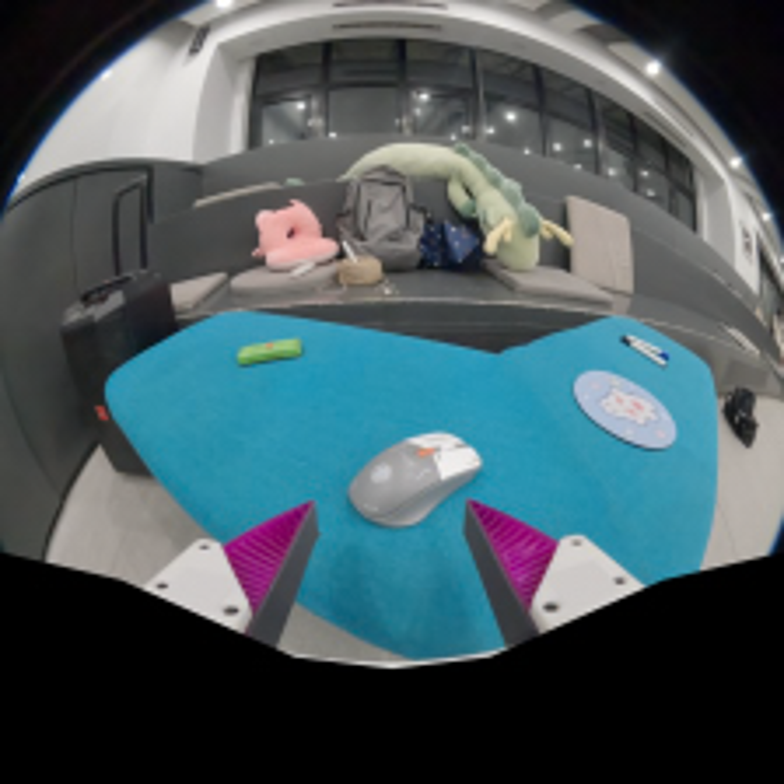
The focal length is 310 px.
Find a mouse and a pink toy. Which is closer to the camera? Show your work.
Mouse: pixel (397, 488), depth: about 23.4 cm
Pink toy: pixel (288, 239), depth: about 107.1 cm
Compare the depths: 23.4 < 107.1
Answer: mouse
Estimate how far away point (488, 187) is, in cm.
97.3
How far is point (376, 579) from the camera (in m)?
0.19
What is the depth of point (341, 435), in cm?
33.3
